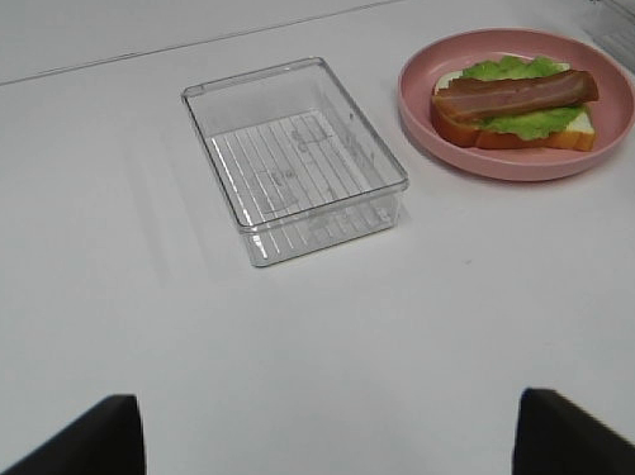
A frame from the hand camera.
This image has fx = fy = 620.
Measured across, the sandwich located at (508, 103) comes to 135 millimetres.
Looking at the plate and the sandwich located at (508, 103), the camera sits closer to the sandwich.
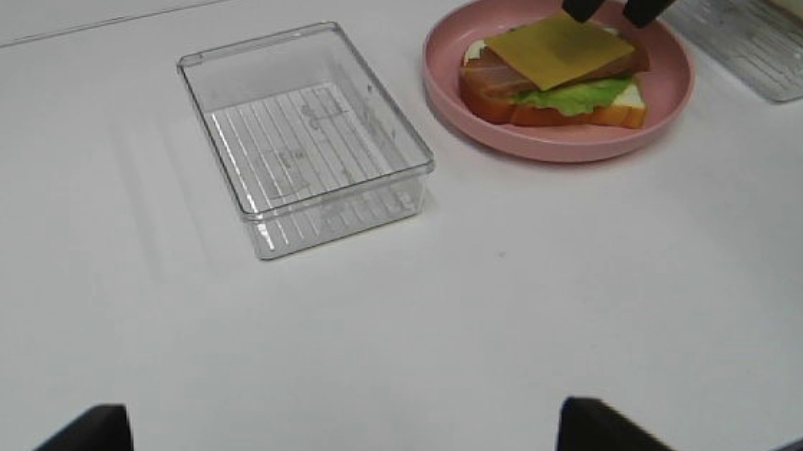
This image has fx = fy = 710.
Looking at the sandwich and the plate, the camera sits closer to the sandwich.
